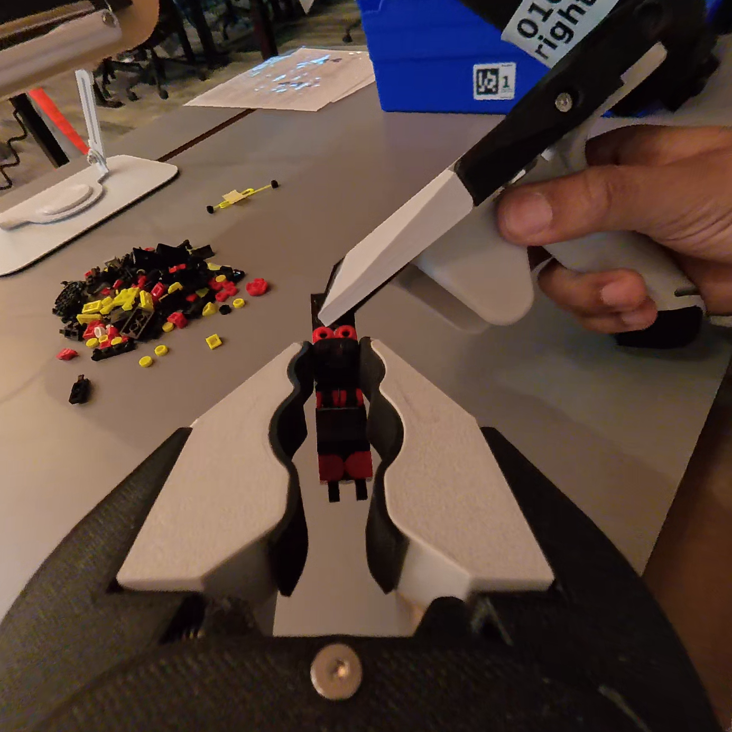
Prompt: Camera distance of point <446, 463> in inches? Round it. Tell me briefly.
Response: It's 3 inches away.

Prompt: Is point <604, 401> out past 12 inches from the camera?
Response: No

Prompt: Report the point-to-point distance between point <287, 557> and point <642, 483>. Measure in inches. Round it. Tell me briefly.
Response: Somewhere around 6 inches.

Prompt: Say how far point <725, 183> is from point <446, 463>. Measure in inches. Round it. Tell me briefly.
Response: They're about 5 inches apart.

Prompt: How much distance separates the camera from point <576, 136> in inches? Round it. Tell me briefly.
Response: 6 inches from the camera.

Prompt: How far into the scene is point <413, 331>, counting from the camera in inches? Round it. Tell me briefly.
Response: Approximately 10 inches.

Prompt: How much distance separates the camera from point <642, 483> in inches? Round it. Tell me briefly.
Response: It's about 7 inches away.

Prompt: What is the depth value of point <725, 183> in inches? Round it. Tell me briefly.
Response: It's roughly 6 inches from the lens.

